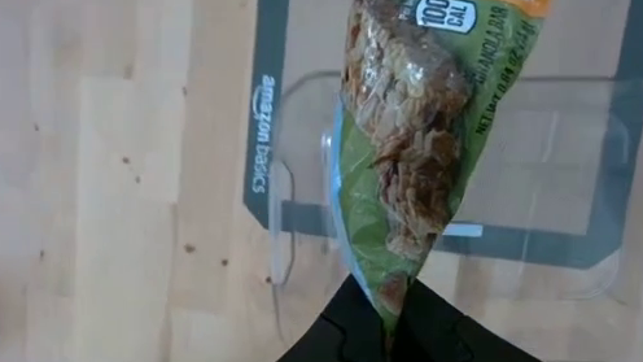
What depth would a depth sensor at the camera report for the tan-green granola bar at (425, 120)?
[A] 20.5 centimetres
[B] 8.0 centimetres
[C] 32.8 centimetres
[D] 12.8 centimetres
B
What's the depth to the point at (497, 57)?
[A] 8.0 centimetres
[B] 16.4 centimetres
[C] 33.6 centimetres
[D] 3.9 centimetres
A
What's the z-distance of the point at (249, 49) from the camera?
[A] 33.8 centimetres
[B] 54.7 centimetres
A
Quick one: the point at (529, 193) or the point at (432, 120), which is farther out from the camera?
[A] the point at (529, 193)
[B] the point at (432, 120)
A
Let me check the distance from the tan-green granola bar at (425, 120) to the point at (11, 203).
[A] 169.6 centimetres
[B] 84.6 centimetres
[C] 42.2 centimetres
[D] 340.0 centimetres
C
